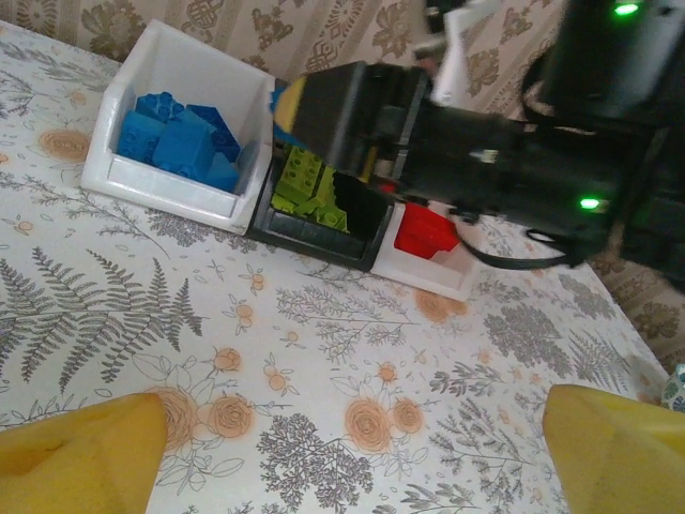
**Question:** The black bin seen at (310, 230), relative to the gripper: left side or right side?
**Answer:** Left

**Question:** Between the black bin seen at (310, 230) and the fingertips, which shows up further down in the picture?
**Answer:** The fingertips

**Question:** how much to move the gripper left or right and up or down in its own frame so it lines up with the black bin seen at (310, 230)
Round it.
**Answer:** 3 centimetres left, then 7 centimetres down

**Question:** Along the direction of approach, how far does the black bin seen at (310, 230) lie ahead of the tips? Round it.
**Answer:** 27 centimetres

